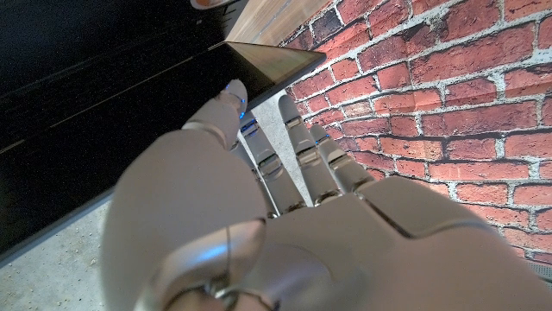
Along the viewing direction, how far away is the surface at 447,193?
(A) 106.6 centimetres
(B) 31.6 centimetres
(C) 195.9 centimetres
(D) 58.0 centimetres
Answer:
(D)
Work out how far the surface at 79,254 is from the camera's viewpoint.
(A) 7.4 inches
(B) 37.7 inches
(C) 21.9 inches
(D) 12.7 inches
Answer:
(C)
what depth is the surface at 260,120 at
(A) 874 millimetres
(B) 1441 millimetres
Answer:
(A)
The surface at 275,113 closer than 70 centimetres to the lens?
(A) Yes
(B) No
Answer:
(B)
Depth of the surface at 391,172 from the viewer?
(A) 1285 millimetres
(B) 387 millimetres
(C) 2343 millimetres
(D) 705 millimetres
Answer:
(D)
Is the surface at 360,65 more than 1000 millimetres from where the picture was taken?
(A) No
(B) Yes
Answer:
(A)
